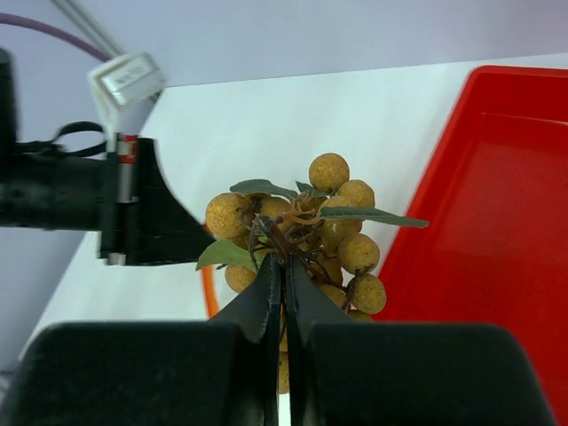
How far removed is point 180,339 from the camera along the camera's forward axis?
0.03 m

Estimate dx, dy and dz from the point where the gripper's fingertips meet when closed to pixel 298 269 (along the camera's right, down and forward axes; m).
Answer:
(0.006, -0.001, -0.027)

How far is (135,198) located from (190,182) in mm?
459

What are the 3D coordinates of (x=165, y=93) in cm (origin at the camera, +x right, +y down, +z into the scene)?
(-31.8, -32.1, 90.0)

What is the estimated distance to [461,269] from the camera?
0.43 meters

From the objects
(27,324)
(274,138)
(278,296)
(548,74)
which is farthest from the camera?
(27,324)

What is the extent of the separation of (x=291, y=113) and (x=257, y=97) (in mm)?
109

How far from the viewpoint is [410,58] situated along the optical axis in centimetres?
59.6

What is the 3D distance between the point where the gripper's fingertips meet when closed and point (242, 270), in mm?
29

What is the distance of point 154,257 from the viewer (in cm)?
28.2

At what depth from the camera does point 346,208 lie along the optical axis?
15.8 centimetres

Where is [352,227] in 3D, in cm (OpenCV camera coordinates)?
(3.1, 0.5, 16.7)

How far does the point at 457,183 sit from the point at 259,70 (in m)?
0.48

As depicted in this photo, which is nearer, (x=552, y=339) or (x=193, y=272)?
(x=552, y=339)

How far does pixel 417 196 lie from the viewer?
0.42 m

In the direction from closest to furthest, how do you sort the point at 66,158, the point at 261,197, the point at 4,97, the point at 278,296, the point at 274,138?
the point at 278,296 → the point at 261,197 → the point at 4,97 → the point at 66,158 → the point at 274,138

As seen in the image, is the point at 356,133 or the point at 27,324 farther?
the point at 27,324

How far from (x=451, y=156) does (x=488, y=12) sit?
223mm

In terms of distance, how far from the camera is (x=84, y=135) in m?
0.79

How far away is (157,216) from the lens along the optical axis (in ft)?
0.92

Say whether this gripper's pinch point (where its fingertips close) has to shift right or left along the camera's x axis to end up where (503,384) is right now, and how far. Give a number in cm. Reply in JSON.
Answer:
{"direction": "right", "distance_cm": 2.1}

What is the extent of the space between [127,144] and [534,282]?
445mm

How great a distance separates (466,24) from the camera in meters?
0.51

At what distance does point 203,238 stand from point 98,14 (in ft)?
2.31

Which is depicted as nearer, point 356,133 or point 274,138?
point 356,133

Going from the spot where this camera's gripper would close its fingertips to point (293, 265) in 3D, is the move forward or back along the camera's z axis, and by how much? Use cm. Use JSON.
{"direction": "back", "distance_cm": 2.4}

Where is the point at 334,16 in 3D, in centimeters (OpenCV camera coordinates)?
(7.7, -33.0, 56.8)
